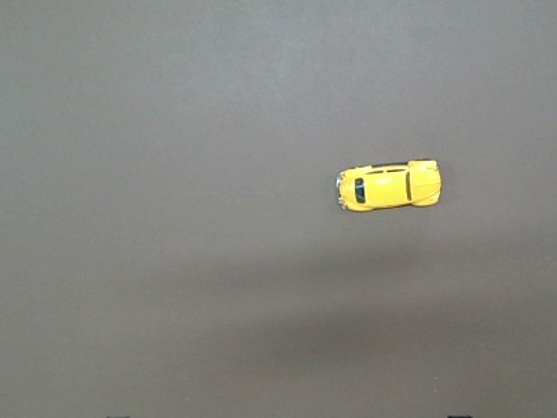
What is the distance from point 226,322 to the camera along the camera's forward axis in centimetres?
60.6

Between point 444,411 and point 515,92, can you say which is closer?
point 515,92

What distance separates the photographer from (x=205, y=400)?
621mm

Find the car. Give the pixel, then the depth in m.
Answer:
(388, 183), 0.540 m

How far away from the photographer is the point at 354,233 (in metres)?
0.580

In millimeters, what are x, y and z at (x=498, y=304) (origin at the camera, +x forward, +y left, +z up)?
(575, -247, -107)

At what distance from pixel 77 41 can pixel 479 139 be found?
434mm

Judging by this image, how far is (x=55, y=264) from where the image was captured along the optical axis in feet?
2.016

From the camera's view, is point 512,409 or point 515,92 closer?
point 515,92

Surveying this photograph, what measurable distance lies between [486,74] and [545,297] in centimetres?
25.4

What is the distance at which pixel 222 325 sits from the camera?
0.607 meters

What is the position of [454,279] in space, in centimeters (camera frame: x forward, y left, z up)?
(57.6, -19.6, -7.9)

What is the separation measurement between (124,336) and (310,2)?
41.9cm

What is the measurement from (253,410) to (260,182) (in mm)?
266

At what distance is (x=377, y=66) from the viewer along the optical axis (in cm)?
55.3

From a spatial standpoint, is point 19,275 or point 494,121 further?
point 19,275

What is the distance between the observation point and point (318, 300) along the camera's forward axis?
593mm

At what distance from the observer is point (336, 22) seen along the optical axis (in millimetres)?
551
